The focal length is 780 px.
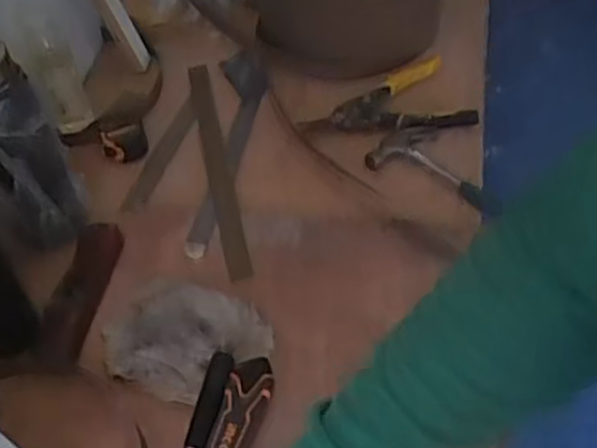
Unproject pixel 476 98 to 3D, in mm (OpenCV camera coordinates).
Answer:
(275, -194, 1218)

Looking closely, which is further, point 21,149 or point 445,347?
point 21,149

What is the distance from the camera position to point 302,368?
31.30 inches

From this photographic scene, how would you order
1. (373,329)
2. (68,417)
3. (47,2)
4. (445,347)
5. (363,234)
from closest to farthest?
(445,347), (68,417), (373,329), (363,234), (47,2)

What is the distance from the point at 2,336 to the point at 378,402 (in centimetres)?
55.2

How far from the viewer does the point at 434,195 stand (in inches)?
39.31

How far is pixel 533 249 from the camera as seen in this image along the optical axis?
15.92 inches

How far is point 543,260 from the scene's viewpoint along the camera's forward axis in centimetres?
40.0

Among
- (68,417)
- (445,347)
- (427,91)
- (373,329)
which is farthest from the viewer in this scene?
(427,91)

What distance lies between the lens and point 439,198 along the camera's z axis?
99.5cm

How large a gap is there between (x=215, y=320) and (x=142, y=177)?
1.051 ft

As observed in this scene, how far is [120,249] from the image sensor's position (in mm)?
972

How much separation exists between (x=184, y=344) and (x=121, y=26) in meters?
0.551

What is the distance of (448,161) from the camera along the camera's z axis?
106.3 cm

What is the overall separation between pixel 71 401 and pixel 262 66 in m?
0.667

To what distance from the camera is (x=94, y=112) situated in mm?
1163

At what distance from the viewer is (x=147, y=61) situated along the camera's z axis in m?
1.220

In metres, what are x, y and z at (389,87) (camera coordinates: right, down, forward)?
(0.131, -0.196, 1.135)

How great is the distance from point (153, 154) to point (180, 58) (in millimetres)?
163

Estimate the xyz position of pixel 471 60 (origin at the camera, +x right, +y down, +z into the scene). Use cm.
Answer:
(26.2, -24.7, 119.7)

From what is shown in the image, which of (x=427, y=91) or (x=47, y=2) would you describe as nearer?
(x=47, y=2)

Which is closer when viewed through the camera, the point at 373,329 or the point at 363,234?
the point at 373,329

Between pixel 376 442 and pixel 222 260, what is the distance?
58.1 cm
